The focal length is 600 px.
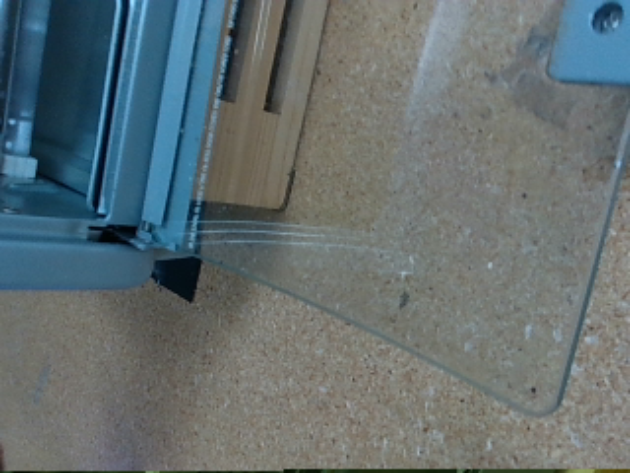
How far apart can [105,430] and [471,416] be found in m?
0.298

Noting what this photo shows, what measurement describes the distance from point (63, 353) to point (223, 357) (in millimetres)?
218

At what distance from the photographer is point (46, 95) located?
0.313 metres

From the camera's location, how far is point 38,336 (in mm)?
521

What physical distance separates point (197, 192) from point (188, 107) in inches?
1.30

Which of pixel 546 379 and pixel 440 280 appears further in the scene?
pixel 440 280

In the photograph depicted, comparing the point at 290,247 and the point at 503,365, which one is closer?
the point at 503,365

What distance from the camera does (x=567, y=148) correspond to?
0.637ft

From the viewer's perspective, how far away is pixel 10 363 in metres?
0.568

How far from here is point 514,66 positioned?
0.210m

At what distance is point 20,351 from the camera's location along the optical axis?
0.552 meters

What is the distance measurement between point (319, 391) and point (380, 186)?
96 millimetres

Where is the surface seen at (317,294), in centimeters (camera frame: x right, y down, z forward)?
(-0.3, 2.7, 27.1)

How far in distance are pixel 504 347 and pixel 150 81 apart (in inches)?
6.48

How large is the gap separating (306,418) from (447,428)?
7.7 cm

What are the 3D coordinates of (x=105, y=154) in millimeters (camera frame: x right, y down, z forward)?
(-87, -32, 241)

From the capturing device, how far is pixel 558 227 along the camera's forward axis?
7.66 inches

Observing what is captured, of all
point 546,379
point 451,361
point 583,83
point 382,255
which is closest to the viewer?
point 583,83

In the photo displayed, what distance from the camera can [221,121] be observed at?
10.12 inches

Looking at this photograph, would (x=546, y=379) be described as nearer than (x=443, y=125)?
Yes

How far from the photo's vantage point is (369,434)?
24.7 centimetres

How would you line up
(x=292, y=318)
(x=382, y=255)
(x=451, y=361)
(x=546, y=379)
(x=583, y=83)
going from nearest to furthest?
(x=583, y=83), (x=546, y=379), (x=451, y=361), (x=382, y=255), (x=292, y=318)

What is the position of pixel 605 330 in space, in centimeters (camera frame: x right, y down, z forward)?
(8.4, 2.9, 18.3)
